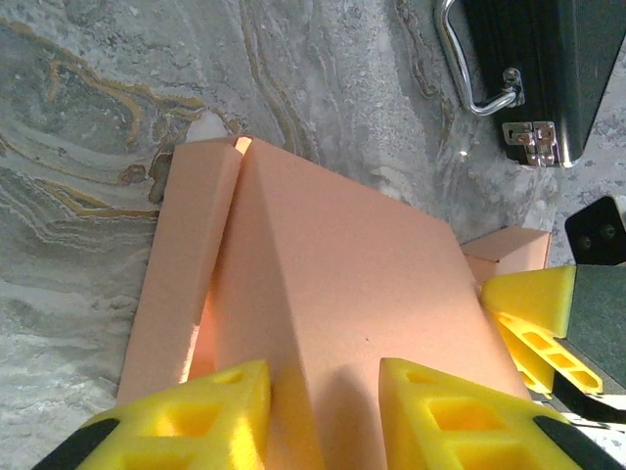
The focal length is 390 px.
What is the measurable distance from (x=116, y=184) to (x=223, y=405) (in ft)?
0.309

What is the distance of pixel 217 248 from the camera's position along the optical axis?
12.2 cm

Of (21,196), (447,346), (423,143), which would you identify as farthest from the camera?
(423,143)

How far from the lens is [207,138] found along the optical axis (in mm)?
151

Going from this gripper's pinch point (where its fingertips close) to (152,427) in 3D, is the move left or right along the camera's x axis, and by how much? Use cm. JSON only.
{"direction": "left", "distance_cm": 2.9}

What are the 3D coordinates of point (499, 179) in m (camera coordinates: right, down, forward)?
(0.183, -0.056, 0.386)

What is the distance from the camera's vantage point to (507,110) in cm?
32.1

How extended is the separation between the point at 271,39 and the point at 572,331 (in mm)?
179

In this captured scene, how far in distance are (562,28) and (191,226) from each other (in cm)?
27.4

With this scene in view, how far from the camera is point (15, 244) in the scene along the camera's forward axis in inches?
4.46

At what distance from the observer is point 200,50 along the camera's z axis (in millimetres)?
143

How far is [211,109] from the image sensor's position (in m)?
0.151

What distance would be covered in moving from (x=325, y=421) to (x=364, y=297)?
45 millimetres

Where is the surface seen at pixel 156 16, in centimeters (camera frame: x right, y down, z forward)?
(-5.5, -7.5, 13.0)

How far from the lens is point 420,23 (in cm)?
24.1

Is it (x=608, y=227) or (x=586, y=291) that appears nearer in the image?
(x=586, y=291)

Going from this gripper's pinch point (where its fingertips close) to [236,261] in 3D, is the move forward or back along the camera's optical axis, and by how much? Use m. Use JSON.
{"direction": "forward", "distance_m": 0.024}

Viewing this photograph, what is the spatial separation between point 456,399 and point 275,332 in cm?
4.7

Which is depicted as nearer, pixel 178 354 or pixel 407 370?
pixel 407 370

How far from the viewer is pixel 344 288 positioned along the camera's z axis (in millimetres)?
118

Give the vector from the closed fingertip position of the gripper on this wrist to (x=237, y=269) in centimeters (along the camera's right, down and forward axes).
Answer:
(-2.6, -2.5, 2.3)

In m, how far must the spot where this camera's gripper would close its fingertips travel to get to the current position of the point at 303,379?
0.006

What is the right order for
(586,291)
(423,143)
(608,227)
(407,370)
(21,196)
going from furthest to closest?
(423,143)
(608,227)
(586,291)
(21,196)
(407,370)

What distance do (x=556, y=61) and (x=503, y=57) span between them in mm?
35

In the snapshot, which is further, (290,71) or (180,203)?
(290,71)

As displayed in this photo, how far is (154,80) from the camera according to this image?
0.133 m

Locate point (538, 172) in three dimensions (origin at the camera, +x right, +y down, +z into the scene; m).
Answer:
(0.275, -0.078, 0.475)
